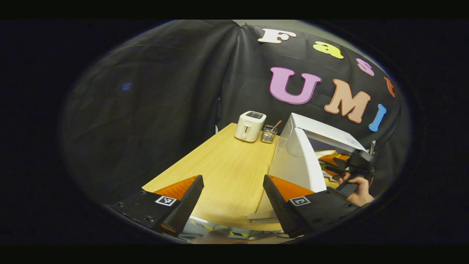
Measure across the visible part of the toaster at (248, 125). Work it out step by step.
Physical size ≈ 13.6 cm
Opposite edges: (238, 122), (261, 129)
Size in pixels = √((261 - 238)² + (129 - 122)²) = 24 px
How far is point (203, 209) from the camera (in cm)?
26.8
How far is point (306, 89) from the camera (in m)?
0.571
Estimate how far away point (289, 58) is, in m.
0.535
